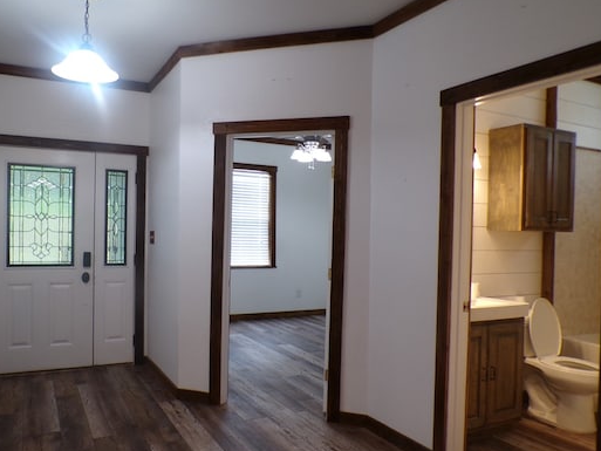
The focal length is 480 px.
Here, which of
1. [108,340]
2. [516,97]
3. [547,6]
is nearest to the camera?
[547,6]

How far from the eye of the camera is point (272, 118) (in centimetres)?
363

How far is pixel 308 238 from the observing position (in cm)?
756

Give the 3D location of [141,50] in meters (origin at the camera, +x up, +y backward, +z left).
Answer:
(1.44, -3.97, 1.32)

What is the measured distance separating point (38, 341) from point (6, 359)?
0.97 feet

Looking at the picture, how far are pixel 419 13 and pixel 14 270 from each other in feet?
13.0

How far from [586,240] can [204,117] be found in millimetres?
3441

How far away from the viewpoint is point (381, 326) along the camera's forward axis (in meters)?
3.29

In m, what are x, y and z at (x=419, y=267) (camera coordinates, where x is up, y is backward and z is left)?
(-0.26, -3.03, -0.74)

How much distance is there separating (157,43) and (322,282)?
4782 millimetres

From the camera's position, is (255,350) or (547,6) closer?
(547,6)

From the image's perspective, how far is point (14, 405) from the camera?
3541 millimetres

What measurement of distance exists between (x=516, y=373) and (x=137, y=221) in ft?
11.8

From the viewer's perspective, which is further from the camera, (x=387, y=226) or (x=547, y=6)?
(x=387, y=226)

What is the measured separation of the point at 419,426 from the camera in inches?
117

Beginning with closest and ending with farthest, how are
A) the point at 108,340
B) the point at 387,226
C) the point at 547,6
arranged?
the point at 547,6 → the point at 387,226 → the point at 108,340

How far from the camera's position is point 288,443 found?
310 cm

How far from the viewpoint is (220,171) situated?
3745mm

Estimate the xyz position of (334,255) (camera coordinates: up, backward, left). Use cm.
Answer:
(-22, -345, -24)

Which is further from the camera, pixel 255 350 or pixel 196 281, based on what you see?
pixel 255 350

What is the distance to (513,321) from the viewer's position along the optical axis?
3434mm

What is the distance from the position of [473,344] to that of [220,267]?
6.23 ft

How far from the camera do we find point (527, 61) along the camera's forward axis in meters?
2.42
